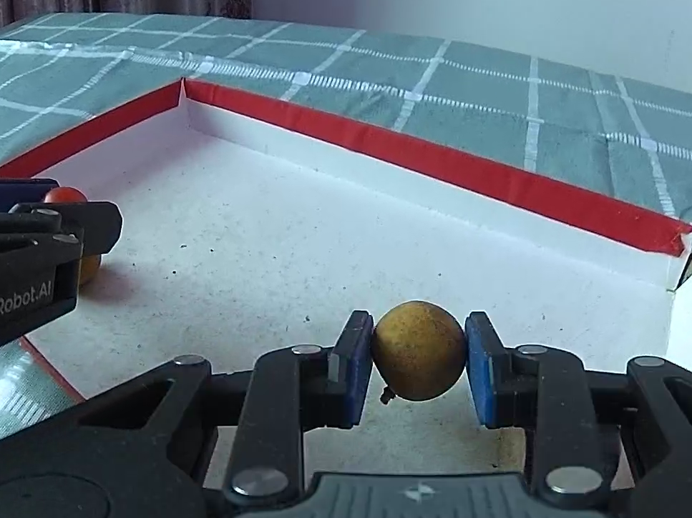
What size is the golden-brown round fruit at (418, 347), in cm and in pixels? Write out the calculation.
Physical size ≈ 2.5 cm
Opposite edges: (394, 307), (445, 391)
Size in pixels = √((445 − 394)² + (391 − 307)²) = 98 px
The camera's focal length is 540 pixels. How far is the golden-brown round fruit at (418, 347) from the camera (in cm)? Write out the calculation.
Distance = focal length × physical size ÷ size in pixels = 540 × 2.5 ÷ 98 = 13.8 cm
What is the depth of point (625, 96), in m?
0.469
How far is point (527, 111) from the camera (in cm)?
40.7
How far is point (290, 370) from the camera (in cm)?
8.8
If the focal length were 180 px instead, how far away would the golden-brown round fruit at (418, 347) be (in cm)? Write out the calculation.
Distance = focal length × physical size ÷ size in pixels = 180 × 2.5 ÷ 98 = 4.6 cm
